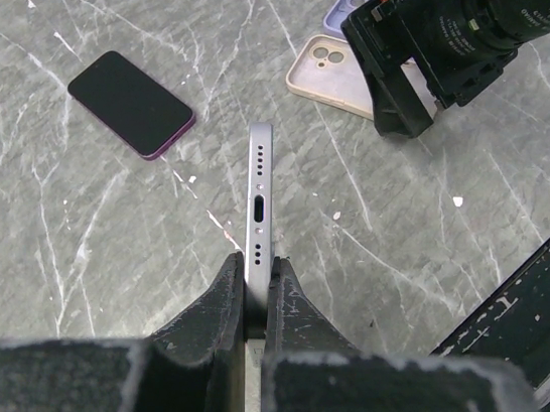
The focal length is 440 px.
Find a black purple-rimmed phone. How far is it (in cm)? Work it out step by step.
Location: (131, 105)
Edge pixels: (110, 128), (153, 78)
Size in the image = √((153 - 110)² + (128 - 78)²) = 66 px
Real size ≈ 7.0 cm
Distance from the camera = focal length × real size / size in the image = 440 × 7.0 / 66 = 46.7 cm
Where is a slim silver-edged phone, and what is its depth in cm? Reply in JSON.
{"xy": [260, 186], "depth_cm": 13.1}
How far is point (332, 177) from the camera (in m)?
0.402
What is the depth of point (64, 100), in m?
0.476
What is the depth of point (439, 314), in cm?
34.2
